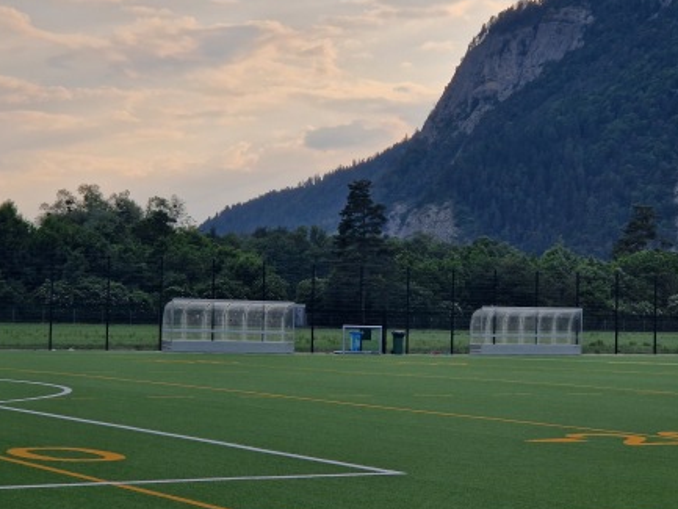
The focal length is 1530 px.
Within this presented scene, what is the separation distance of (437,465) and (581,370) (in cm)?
2794

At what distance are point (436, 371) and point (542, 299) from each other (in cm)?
3637

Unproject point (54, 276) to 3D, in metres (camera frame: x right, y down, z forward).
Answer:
(-11.44, 0.88, 61.95)

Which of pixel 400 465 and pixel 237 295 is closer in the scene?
pixel 400 465

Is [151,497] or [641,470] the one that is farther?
[641,470]

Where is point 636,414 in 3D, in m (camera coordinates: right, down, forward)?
(4.65, 2.50, 23.93)

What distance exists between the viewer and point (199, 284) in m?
71.9

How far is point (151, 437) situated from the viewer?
1793 cm

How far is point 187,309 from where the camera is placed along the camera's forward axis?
53.3 m

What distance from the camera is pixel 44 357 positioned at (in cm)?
4459

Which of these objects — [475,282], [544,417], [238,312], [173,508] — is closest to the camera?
[173,508]

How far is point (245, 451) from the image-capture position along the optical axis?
54.0 ft

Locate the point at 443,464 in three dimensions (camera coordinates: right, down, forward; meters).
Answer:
(1.06, 2.13, 15.56)

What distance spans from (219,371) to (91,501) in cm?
2505

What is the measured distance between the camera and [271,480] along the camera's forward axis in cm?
1387

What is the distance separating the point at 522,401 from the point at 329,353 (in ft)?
98.9

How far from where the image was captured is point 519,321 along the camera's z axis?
194ft

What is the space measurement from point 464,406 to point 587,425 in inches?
155

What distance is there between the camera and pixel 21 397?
24.7m

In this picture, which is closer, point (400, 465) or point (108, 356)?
point (400, 465)

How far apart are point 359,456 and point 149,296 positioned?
53172 millimetres

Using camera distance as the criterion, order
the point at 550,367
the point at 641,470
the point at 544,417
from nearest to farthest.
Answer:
1. the point at 641,470
2. the point at 544,417
3. the point at 550,367

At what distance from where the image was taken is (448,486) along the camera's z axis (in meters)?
13.7
